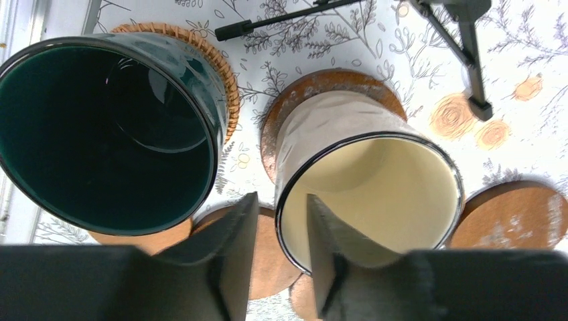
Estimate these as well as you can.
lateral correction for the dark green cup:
left
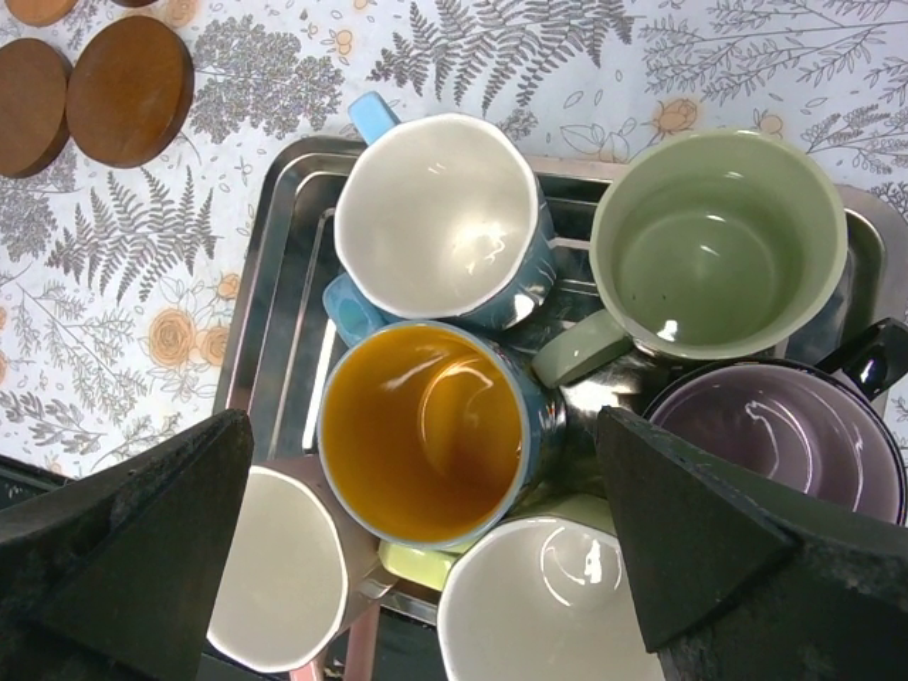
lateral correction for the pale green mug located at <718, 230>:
right
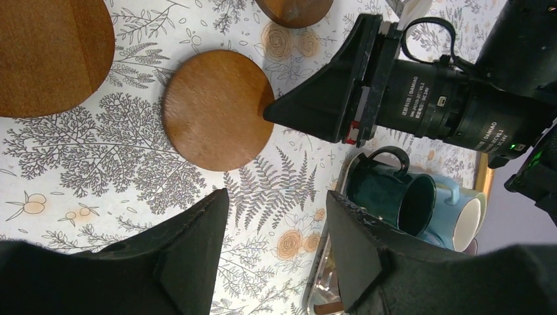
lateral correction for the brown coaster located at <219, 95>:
left
